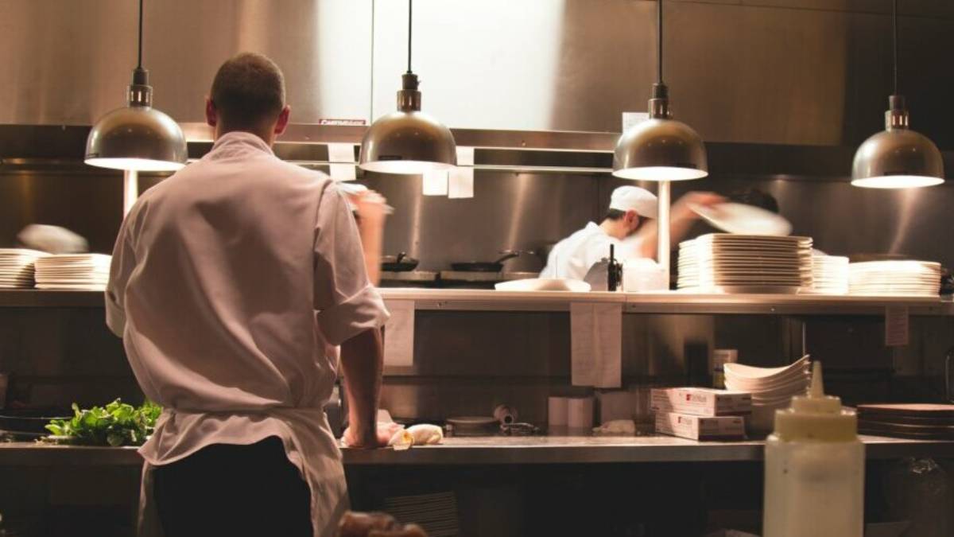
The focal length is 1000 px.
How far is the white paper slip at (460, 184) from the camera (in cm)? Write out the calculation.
Edges: (460, 166), (460, 198)
Actual size ≈ 15.3 cm
Apparent size = 198 − 166 = 32 px
Depth = focal length × actual size / apparent size = 1000 × 15.3 / 32 = 478.1 cm
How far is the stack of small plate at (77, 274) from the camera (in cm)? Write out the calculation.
Edges: (33, 269), (109, 271)
Actual size ≈ 27.8 cm
Apparent size = √((109 − 33)² + (271 − 269)²) = 76 px
Depth = focal length × actual size / apparent size = 1000 × 27.8 / 76 = 365.8 cm
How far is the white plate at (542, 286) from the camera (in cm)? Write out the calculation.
Edges: (494, 285), (590, 286)
Actual size ≈ 36.0 cm
Apparent size = √((590 − 494)² + (286 − 285)²) = 96 px
Depth = focal length × actual size / apparent size = 1000 × 36.0 / 96 = 375.0 cm
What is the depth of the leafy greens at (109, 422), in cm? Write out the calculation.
Edges: (48, 421), (154, 426)
Actual size ≈ 32.3 cm
Apparent size = √((154 − 48)² + (426 − 421)²) = 106 px
Depth = focal length × actual size / apparent size = 1000 × 32.3 / 106 = 304.7 cm
